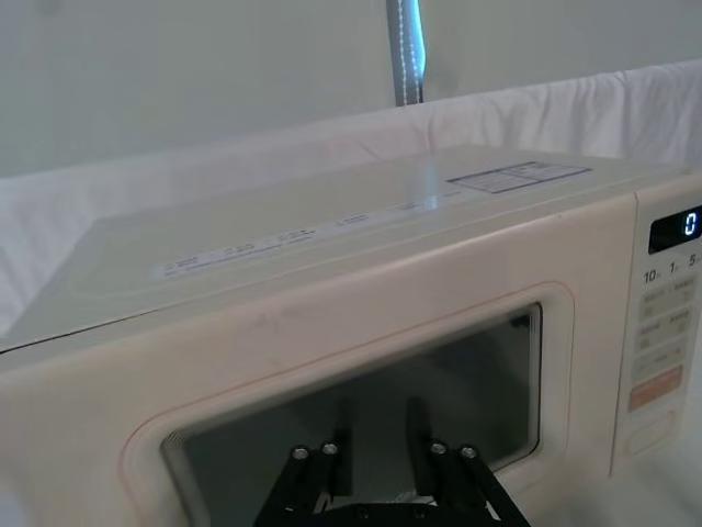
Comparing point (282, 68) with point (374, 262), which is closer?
point (374, 262)

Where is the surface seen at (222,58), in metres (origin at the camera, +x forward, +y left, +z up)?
(0.704, 0.215, 0.336)

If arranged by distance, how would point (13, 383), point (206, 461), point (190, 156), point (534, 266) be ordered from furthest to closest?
point (190, 156), point (534, 266), point (206, 461), point (13, 383)

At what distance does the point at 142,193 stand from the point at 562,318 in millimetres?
450

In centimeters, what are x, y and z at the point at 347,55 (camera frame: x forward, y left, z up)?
(76.1, 1.2, 36.8)

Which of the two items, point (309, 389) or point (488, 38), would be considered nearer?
point (309, 389)

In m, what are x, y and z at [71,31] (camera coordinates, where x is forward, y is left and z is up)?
(0.633, 0.415, 0.343)

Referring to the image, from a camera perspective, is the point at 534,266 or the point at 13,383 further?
the point at 534,266

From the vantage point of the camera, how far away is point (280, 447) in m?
0.22

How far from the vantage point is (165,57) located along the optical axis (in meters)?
0.68

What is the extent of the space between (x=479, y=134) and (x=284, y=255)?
0.47m

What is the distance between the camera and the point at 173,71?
2.259 ft

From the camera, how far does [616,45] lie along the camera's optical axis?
3.070 ft

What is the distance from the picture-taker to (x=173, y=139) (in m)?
0.72

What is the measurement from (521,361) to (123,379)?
22.5 cm

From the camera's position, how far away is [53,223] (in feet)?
1.56

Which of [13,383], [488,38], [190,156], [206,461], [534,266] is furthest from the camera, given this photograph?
[488,38]

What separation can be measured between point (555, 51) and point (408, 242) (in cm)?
88.4

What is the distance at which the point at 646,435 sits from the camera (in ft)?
1.14

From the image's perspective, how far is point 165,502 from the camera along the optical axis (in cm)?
20.2

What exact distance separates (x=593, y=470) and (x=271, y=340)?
29.9 centimetres

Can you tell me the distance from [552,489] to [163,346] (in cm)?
30.5

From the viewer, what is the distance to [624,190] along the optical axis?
0.27 meters
